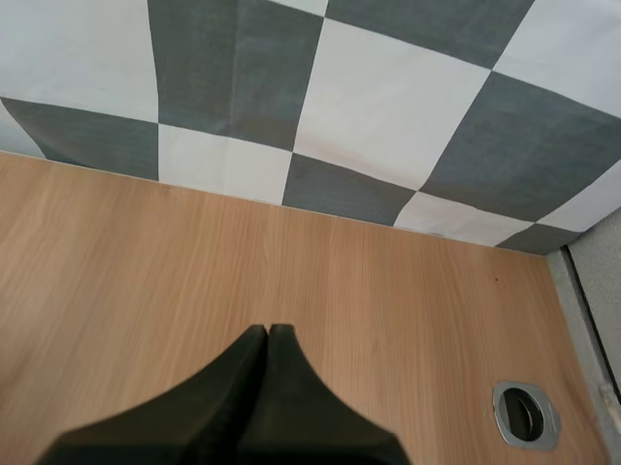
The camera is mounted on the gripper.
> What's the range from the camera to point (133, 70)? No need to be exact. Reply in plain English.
Around 38 centimetres.
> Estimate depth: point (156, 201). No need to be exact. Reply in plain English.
Depth: 46 centimetres.
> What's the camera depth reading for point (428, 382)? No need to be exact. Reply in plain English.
42 centimetres or so.
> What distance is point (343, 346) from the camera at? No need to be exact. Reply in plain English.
It's roughly 42 centimetres from the lens.
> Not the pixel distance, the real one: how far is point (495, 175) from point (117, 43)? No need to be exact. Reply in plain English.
Roughly 41 centimetres in a straight line.
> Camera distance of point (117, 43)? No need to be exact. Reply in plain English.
Estimated at 36 centimetres.
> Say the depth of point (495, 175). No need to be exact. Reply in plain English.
41 centimetres from the camera.
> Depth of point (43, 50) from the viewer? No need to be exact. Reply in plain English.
Its depth is about 37 centimetres.
